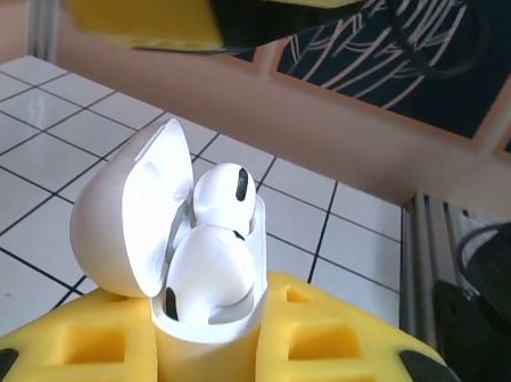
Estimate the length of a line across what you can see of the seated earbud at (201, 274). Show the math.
Actual size ≈ 1.4 cm
Edges: (169, 266), (252, 287)
Size in the image = √((252 - 169)² + (287 - 266)²) = 86 px
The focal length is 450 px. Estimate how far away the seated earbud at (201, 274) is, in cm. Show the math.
Distance = focal length · actual size / size in the image = 450 · 1.4 / 86 = 7.3 cm
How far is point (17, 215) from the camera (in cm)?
48.2
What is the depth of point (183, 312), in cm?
7.6
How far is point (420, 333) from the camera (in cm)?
45.9
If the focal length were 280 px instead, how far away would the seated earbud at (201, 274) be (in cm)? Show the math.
Distance = focal length · actual size / size in the image = 280 · 1.4 / 86 = 4.6 cm
